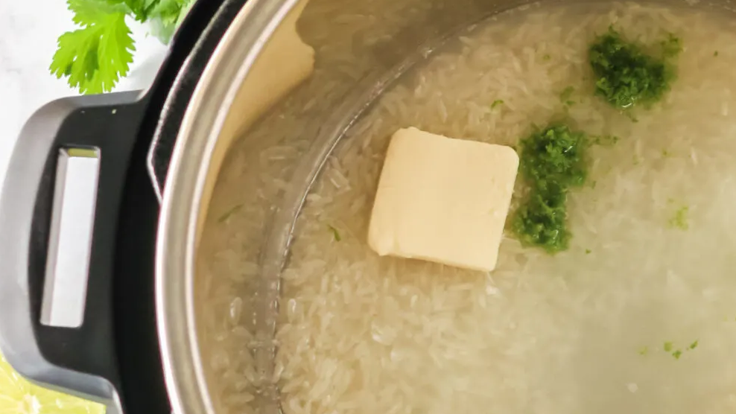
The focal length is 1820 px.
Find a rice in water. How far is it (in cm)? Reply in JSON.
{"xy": [633, 357], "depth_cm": 56.1}
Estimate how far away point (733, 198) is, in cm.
56.1
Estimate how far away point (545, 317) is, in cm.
55.9
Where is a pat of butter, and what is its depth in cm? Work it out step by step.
Location: (442, 199)
Opposite edges: (372, 211), (511, 190)
Size in the image = √((511 - 372)² + (211 - 190)²) = 141 px
True size ≈ 4.2 cm
Distance from the camera = focal length · true size / size in the image = 1820 · 4.2 / 141 = 54.2 cm
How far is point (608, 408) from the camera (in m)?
0.557
